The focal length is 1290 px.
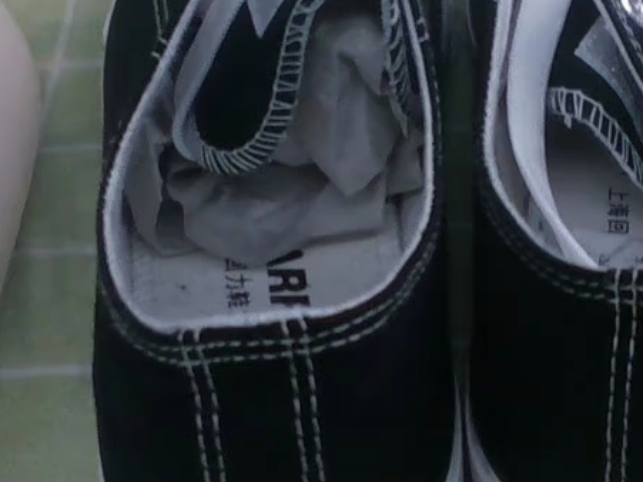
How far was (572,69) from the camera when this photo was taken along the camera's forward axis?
22.0 centimetres

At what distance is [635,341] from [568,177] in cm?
4.3

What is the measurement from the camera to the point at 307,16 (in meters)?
0.240

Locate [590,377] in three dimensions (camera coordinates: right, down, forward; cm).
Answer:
(4.1, 2.1, 19.6)

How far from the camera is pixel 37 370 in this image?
0.971 ft

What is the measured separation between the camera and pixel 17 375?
0.970 ft

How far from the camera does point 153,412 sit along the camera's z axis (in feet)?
0.658

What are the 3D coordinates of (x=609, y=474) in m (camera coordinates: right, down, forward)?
(0.046, 0.037, 0.204)

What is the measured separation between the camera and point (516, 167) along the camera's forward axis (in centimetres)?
20.9

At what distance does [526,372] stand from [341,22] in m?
0.085

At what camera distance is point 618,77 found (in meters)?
0.215

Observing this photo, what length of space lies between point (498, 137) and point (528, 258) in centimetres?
2.7

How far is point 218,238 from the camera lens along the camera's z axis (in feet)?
0.785

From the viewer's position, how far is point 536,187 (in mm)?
203

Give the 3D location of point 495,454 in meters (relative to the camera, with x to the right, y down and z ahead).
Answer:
(0.030, 0.037, 0.222)
